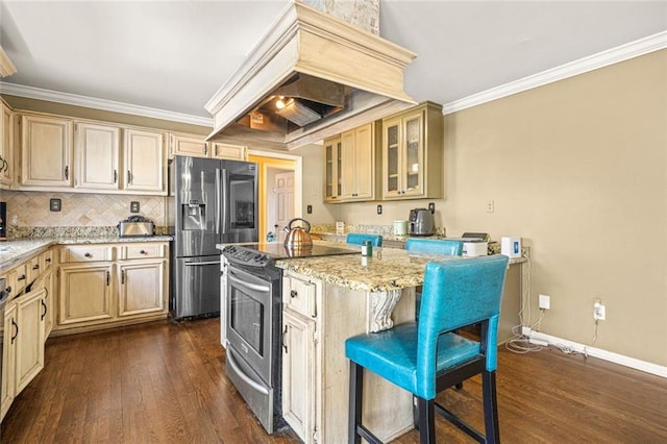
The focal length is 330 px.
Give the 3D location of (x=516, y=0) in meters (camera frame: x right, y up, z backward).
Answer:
(1.11, 1.35, -1.99)

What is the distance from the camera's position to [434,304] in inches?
42.9

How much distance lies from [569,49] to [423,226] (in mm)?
1972

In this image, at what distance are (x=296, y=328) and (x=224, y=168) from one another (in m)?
2.61

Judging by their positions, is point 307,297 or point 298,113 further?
point 298,113

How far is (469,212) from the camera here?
11.7 ft

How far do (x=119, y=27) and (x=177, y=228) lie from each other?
1.83 m

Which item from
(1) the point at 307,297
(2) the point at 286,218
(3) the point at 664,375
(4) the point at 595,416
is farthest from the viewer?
(2) the point at 286,218

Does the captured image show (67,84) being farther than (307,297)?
Yes

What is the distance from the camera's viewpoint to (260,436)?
1.66m

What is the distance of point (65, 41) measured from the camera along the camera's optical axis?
243cm

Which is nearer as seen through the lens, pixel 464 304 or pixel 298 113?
pixel 464 304

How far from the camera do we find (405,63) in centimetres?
163

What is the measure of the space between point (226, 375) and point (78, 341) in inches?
65.4

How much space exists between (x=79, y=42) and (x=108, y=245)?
1.75 meters

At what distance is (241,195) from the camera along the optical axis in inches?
149

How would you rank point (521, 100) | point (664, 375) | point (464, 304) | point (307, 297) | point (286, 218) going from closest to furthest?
point (464, 304)
point (307, 297)
point (664, 375)
point (521, 100)
point (286, 218)

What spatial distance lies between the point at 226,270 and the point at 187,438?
1.04 meters

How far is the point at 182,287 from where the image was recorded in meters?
3.42

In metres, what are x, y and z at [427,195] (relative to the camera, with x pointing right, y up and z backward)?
(1.06, 0.30, -3.67)

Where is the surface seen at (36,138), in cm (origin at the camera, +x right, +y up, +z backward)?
(-278, 79, -307)

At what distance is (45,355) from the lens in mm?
2623

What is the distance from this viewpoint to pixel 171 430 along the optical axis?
170 cm
